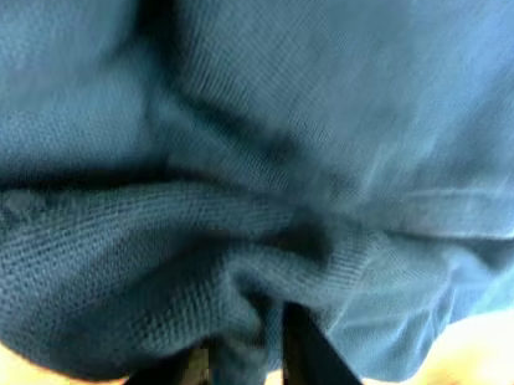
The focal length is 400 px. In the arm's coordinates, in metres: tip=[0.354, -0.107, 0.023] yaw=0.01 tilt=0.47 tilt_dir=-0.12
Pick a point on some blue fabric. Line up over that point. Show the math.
Blue fabric: pixel (248, 326)
Going straight down, the gripper lands at: (245, 318)
Offset right in the picture ~ 0.000 m
Offset up in the picture ~ -0.001 m
Picture right, in the arm's axes = (cos(yaw), sin(yaw)) = (cos(0.01), sin(0.01)) = (1.000, 0.010)
Picture up, in the arm's axes = (-sin(yaw), cos(yaw)) = (-0.010, 1.000)
Move = offset right * picture right + offset up * picture up = 0.000 * (1.000, 0.010) + (-0.001) * (-0.010, 1.000) = (0.000, -0.001) m
Goal = tip + move = (0.354, -0.107) + (0.000, -0.001) = (0.354, -0.108) m
Length of the move = sqrt(0.000**2 + (-0.001)**2) = 0.001 m
Lined up before the move (within 0.02 m)? 0.001 < 0.02, so yes
